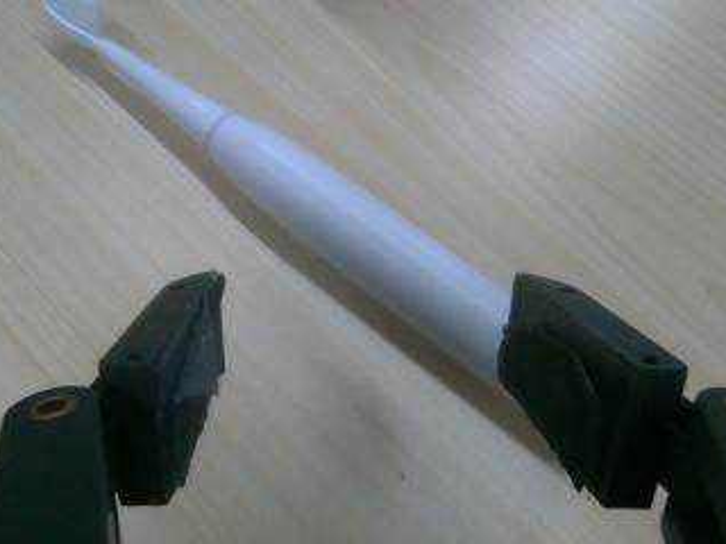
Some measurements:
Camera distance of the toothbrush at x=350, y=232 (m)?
0.148 m

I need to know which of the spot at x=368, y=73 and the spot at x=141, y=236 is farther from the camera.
The spot at x=368, y=73

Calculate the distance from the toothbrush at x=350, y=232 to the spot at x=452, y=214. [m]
0.049 m

